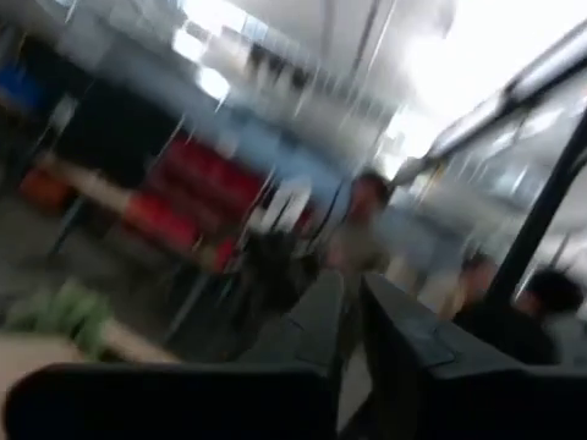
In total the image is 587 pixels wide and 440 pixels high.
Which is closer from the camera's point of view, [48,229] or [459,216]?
[459,216]

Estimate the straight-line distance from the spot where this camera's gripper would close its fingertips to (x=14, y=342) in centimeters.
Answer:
48.3

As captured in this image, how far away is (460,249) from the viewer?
3.600 m

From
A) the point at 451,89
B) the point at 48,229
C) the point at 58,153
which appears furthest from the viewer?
the point at 48,229

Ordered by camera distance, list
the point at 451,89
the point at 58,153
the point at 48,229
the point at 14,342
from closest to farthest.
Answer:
1. the point at 14,342
2. the point at 451,89
3. the point at 58,153
4. the point at 48,229

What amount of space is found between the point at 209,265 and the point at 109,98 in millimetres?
1694

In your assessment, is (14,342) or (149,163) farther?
(149,163)

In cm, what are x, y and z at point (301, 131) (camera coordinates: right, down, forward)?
(8.4, -85.3, 383.1)

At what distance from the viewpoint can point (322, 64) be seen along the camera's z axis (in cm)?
365.9

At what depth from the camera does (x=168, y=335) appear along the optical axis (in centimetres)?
316.9

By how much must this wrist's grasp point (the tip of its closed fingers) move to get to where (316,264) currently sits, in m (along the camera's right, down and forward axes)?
(0.020, 0.052, 0.535)

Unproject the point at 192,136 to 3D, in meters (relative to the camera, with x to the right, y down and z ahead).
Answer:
(-0.916, -0.768, 3.712)

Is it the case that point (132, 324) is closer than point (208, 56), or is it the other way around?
point (132, 324)

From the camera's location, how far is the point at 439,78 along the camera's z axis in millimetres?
2929

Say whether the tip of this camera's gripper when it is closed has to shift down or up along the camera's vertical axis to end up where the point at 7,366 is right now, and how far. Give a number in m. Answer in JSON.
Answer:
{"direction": "down", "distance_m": 0.125}

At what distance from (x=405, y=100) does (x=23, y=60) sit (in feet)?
10.569

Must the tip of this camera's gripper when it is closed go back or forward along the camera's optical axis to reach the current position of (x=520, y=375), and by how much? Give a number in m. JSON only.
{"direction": "back", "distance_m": 0.071}

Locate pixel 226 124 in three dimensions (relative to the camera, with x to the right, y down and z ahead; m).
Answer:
(-0.625, -0.913, 3.832)

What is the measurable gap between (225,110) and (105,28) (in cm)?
134.6

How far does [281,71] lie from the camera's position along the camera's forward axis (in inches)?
149.52

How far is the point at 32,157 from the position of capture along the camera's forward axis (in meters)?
3.288

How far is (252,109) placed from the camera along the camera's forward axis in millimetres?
3900

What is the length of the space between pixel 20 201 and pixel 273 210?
2.527 meters

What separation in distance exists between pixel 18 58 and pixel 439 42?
343.0 cm

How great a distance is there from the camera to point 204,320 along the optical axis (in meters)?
3.572

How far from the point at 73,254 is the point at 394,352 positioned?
4.180m

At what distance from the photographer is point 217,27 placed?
386.6 centimetres
